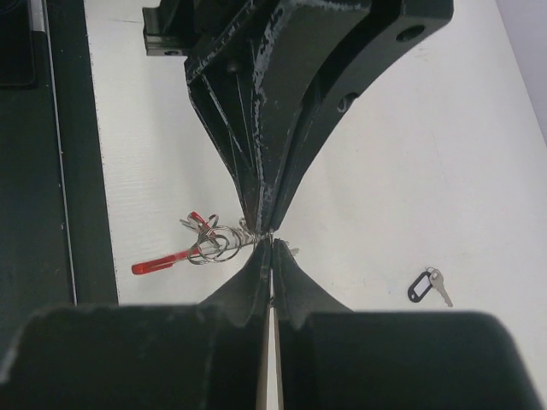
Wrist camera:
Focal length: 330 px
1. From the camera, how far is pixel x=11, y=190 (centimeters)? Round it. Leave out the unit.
30
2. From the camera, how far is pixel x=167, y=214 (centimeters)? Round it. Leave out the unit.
34
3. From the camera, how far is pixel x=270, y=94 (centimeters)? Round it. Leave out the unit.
10
